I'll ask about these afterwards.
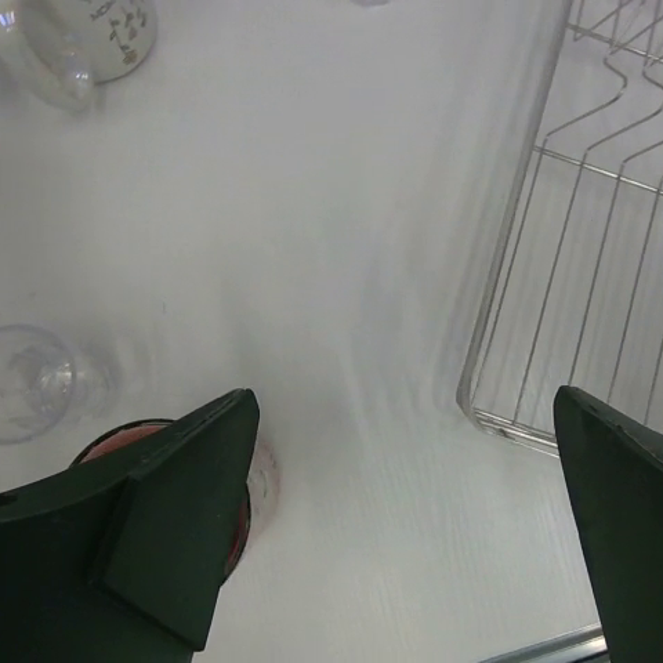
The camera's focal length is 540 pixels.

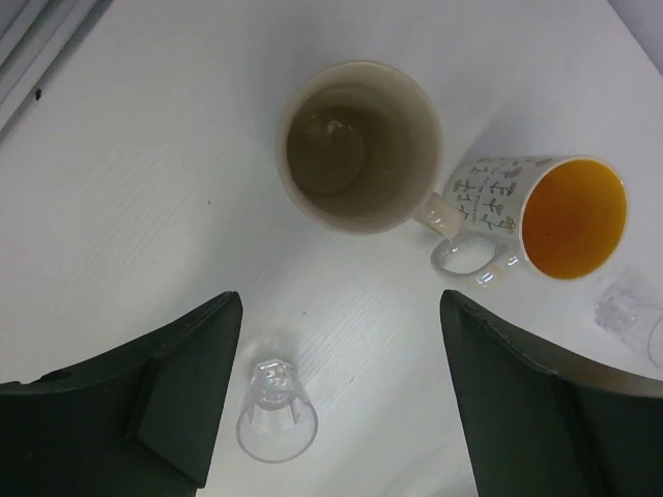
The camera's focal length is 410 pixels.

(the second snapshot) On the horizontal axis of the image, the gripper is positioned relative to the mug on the left.
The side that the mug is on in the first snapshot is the left.
